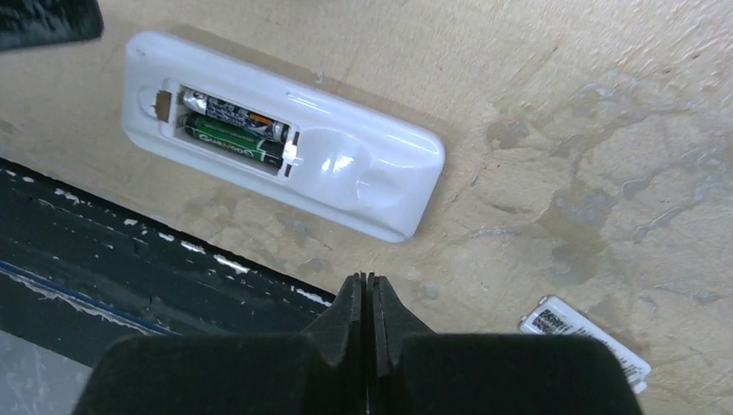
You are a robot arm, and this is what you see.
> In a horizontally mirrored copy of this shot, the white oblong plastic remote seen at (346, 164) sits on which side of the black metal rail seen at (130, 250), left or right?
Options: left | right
left
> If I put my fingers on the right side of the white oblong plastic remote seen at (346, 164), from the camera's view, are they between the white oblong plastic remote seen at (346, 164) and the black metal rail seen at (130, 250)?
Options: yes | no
no
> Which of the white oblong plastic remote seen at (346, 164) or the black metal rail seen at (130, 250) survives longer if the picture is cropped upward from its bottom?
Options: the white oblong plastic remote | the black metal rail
the white oblong plastic remote
